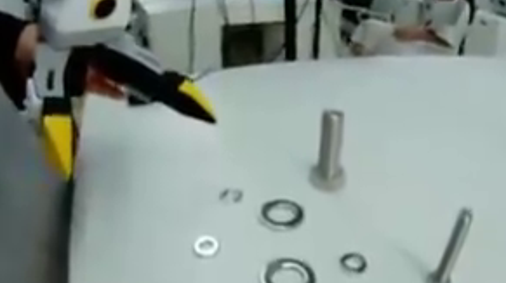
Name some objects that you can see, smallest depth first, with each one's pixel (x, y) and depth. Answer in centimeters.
1. metal washer: [352, 263]; 25.0 cm
2. metal washer: [206, 247]; 26.5 cm
3. metal washer: [272, 210]; 30.1 cm
4. metal bolt: [327, 174]; 31.6 cm

